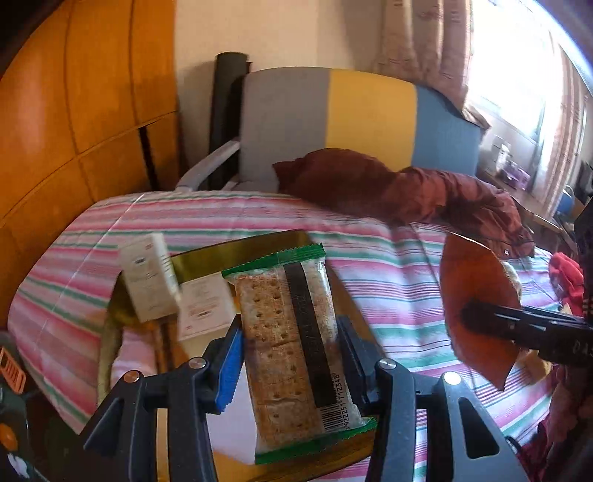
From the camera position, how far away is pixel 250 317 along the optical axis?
0.349 ft

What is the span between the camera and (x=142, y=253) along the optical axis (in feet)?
0.699

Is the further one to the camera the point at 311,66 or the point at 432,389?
the point at 311,66

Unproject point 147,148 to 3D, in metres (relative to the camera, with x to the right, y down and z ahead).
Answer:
(-0.713, -0.546, 0.868)

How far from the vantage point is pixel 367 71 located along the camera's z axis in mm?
787

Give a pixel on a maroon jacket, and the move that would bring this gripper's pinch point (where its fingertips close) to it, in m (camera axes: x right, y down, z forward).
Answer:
(408,190), offset (0.205, -0.156, 0.220)

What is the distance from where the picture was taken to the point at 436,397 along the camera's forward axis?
59mm

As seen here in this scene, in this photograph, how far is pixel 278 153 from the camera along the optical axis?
2.938 feet

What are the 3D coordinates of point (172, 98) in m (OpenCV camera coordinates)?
(-0.674, -0.907, 0.918)

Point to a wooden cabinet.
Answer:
(74, 130)

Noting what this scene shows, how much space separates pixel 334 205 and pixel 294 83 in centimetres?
70.4

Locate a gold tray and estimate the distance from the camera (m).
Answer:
(236, 253), 0.301 m

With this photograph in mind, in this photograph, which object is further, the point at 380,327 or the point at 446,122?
the point at 446,122

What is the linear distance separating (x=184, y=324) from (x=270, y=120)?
908mm

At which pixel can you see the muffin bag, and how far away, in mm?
(478, 303), 112 mm

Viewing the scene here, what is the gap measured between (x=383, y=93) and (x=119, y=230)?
3.341ft

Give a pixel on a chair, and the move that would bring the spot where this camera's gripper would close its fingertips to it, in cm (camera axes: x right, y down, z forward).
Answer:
[333,119], offset (16.8, -59.7, 65.5)

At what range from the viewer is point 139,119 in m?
0.745

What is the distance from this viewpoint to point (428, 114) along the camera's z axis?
69.3 centimetres

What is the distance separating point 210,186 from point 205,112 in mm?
474

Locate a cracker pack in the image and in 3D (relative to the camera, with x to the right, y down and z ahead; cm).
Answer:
[293, 345], at (0.1, 3.9, 9.8)

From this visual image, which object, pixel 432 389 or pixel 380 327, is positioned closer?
pixel 432 389

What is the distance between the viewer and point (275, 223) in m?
0.402
